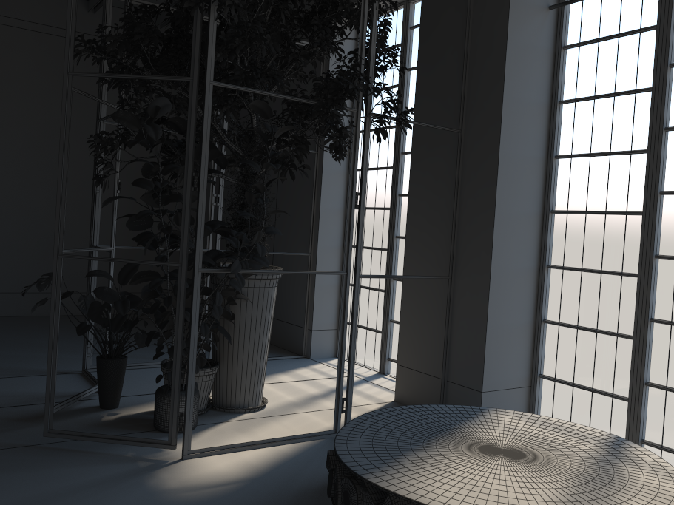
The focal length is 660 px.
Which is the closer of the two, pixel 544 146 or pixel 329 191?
pixel 544 146

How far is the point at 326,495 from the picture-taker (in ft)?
11.7

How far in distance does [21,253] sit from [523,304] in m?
6.74

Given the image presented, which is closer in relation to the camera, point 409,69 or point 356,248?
point 356,248

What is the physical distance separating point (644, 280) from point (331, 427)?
93.8 inches

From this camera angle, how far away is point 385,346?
21.7 ft

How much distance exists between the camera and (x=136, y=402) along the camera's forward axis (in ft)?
16.7

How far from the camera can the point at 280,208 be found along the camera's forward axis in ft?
25.8

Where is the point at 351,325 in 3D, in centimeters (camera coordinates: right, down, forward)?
(10, 51, 458)

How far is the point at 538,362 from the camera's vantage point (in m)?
5.04

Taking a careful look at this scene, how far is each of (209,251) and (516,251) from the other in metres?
2.31

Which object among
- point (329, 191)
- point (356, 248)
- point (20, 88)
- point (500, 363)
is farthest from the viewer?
point (20, 88)

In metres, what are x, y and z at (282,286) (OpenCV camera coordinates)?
(-0.63, 0.40, 7.73)

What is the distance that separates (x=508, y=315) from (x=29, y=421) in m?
3.45

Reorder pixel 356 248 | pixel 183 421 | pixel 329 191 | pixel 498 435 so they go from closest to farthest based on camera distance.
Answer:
pixel 498 435
pixel 183 421
pixel 356 248
pixel 329 191

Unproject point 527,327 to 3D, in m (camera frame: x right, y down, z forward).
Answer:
(1.47, 0.57, 5.03)

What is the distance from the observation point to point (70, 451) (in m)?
3.97

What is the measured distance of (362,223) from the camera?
14.9ft

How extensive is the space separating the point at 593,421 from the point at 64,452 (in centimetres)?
352

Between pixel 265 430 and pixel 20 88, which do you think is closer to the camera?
pixel 265 430

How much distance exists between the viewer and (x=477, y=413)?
13.0ft

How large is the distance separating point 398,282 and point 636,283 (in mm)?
2549

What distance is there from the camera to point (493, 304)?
4.80 m
